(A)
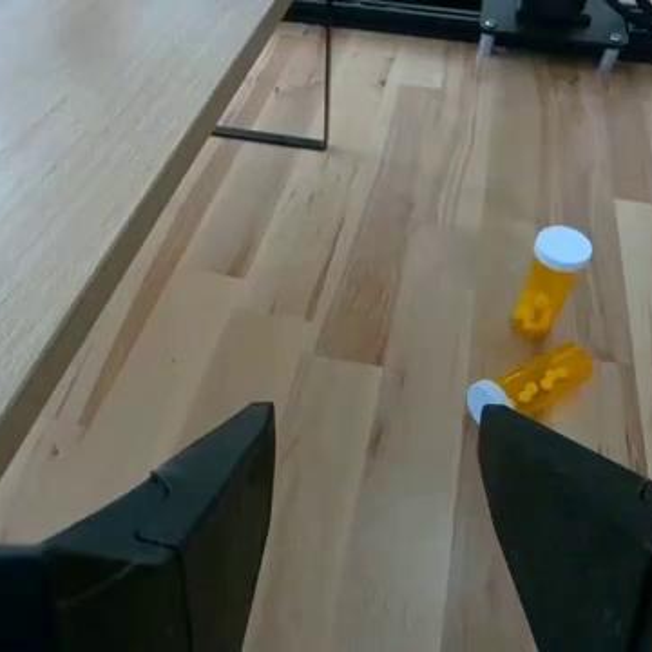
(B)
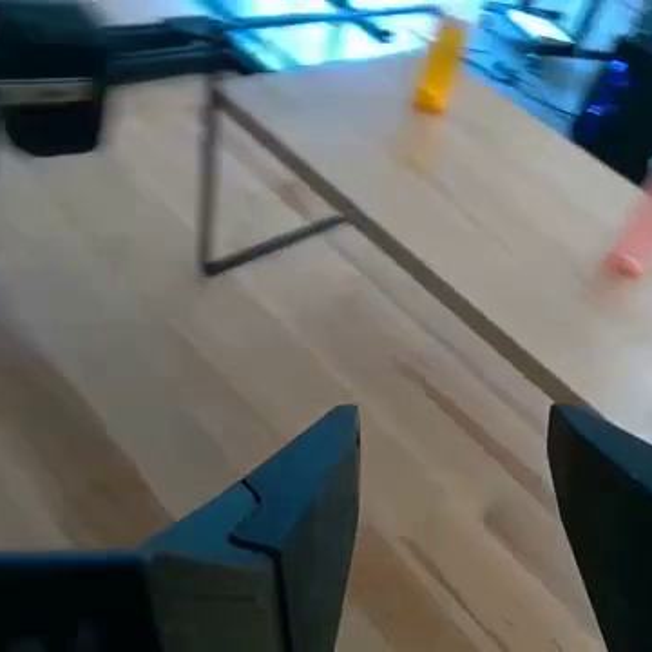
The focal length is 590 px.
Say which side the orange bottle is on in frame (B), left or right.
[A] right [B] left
A
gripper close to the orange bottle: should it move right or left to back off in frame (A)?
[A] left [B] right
A
